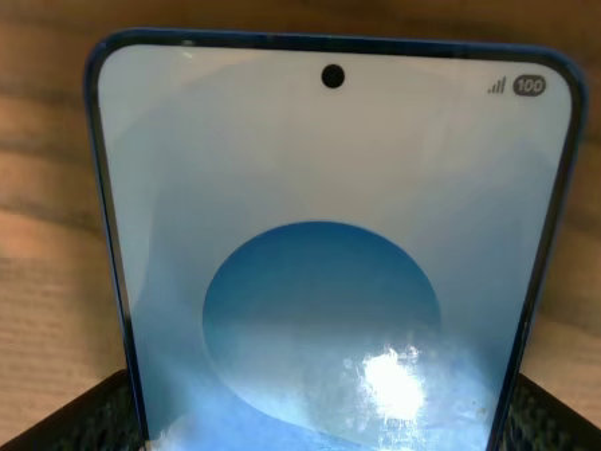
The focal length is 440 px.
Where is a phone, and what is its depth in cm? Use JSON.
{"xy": [334, 169], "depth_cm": 7.2}
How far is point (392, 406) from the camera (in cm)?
8.9
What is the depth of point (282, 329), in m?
0.08
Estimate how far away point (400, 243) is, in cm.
7.6
